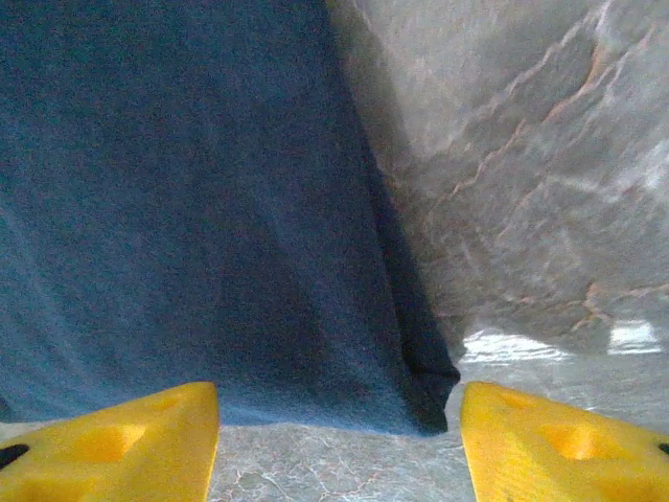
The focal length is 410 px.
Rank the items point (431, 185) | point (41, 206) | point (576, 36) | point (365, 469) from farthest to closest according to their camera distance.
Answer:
point (365, 469) > point (41, 206) > point (431, 185) > point (576, 36)

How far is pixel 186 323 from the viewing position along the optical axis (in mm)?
125

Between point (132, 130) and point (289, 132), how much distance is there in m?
0.05

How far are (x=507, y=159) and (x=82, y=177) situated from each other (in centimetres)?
11.6

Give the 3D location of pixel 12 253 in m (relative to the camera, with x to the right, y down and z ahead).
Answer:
(-0.110, 0.002, 0.137)

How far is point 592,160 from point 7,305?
189 millimetres

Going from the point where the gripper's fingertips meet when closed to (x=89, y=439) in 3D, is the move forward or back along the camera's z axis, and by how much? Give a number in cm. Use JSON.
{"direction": "back", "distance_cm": 2.4}

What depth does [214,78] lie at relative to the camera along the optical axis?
100mm

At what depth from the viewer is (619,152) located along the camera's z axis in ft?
0.27

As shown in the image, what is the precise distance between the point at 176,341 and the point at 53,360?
6.1 cm

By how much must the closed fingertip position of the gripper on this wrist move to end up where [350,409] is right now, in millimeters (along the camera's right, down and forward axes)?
(3, 9, 19)

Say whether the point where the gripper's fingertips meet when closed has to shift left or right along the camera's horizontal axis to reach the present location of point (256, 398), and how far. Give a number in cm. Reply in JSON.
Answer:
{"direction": "left", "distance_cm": 2.5}

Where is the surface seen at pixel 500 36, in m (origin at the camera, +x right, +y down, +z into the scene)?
(0.034, -0.044, 0.084)

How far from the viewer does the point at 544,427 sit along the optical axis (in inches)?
2.73

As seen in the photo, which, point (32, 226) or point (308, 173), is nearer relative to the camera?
point (308, 173)

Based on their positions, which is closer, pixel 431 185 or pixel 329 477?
pixel 431 185

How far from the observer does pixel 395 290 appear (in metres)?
0.11

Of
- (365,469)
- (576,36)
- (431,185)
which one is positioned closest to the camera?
(576,36)

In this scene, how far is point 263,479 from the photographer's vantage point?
174 millimetres

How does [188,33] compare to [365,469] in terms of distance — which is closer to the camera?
[188,33]

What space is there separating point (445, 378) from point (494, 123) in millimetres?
67

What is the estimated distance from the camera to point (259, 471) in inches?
6.82

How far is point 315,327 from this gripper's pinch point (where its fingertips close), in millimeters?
24

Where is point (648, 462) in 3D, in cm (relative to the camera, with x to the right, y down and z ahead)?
(4.5, 3.1, 5.9)

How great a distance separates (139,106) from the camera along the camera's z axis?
0.11 metres

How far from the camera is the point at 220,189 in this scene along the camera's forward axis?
0.11 meters

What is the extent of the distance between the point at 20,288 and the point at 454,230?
14.7 centimetres
